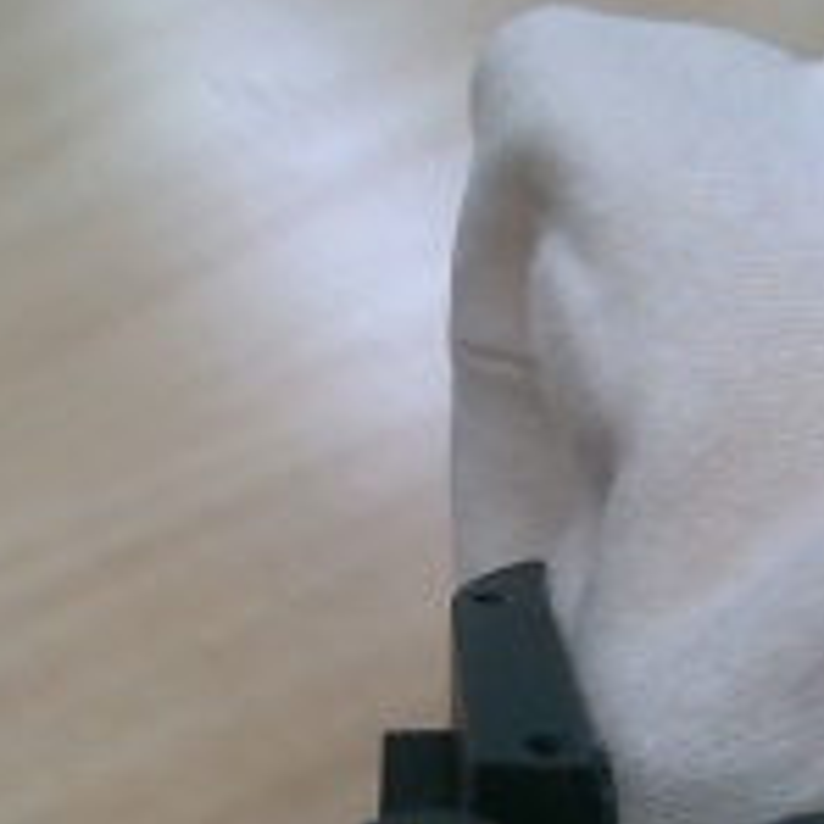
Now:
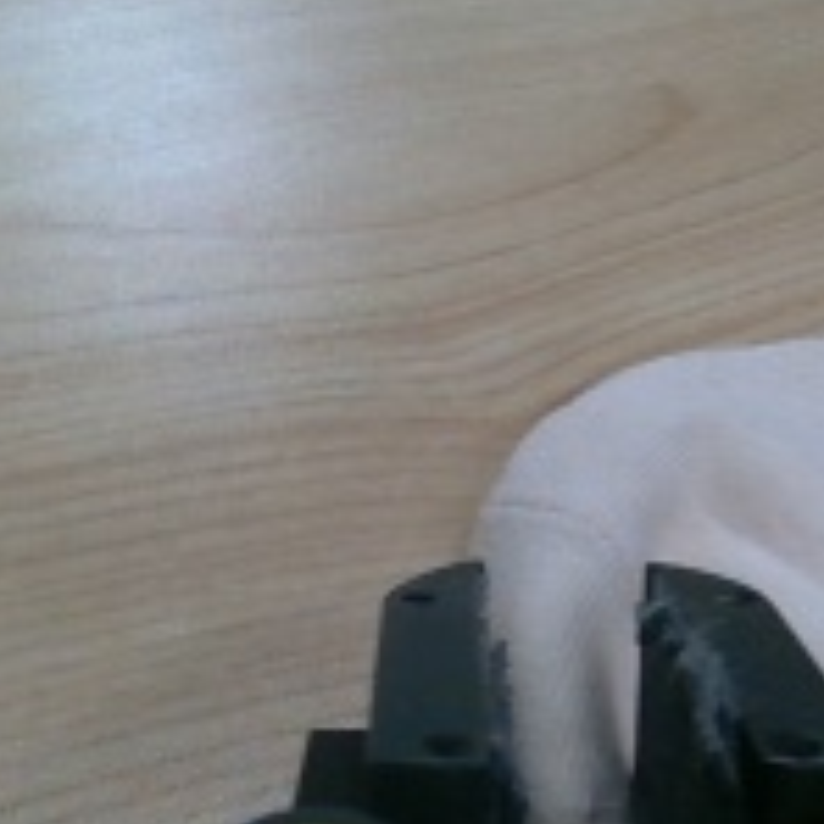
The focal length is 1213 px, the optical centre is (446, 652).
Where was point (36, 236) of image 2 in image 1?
[341, 376]
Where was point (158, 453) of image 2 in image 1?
[450, 490]
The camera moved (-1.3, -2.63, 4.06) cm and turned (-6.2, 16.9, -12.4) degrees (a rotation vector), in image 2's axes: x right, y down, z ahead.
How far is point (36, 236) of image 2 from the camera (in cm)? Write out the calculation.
Same point in image 1: (341, 376)
Lens distortion: small
With the camera's turn undone = (341, 376) rotated by (6.2, -16.9, 12.4) degrees = (38, 151)
Shift in y = 151 - 236 = -85 px
Pixels from centre = 151 - 652 = -501 px
Depth = (focal length * move down - pixels from centre * move ahead) / shift = (1213 * (-2.63) - (-501) * 4.06) / (-85) = (-3190.19 - (-2034.06)) / (-85) = -1156.13 / (-85) = 13.6 cm
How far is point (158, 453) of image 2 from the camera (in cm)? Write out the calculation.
Same point in image 1: (450, 490)
Lens distortion: small
With the camera's turn undone = (450, 490) rotated by (6.2, -16.9, 12.4) degrees = (133, 309)
Shift in y = 309 - 453 = -144 px
Pixels from centre = 309 - 652 = -343 px
Depth = (focal length * move down - pixels from centre * move ahead) / shift = (1213 * (-2.63) - (-343) * 4.06) / (-144) = (-3190.19 - (-1392.58)) / (-144) = -1797.61 / (-144) = 12.5 cm
